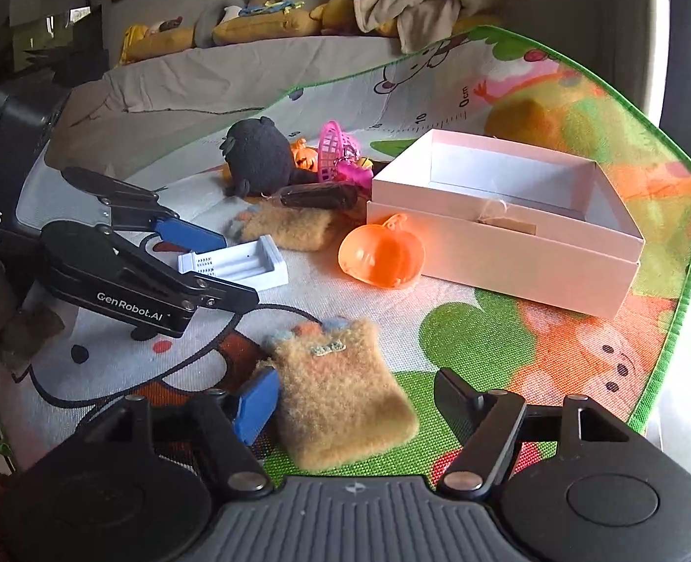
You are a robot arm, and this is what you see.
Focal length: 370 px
> the surface at (554, 233) vs the surface at (324, 138), which is further away
[A] the surface at (324, 138)
[B] the surface at (554, 233)
[A] the surface at (324, 138)
> Is the distance from the camera to the surface at (75, 276) smaller than the distance from the camera to the surface at (468, 36)?
[A] No
[B] Yes
[B] Yes
> Next, the distance between the surface at (519, 341) and the surface at (324, 138).
[A] 16.7 centimetres
[B] 28.7 centimetres
[B] 28.7 centimetres
> Compute the depth of the surface at (83, 284) in camera coordinates.
[A] 5.7 centimetres
[B] 12.2 centimetres
[B] 12.2 centimetres
> Estimate the camera's range to the surface at (519, 341).
[A] 21.3 centimetres
[B] 66.4 centimetres
[C] 117.2 centimetres
[D] 37.6 centimetres
[A] 21.3 centimetres
> Estimate how far from the lens the surface at (182, 249) is.
[A] 3.7 centimetres
[B] 7.4 centimetres
[C] 29.6 centimetres
[D] 14.8 centimetres
[C] 29.6 centimetres
> What's the distance between the surface at (468, 36) and the surface at (75, 276)?
[A] 78.9 centimetres
[B] 148.0 centimetres
[C] 42.1 centimetres
[A] 78.9 centimetres
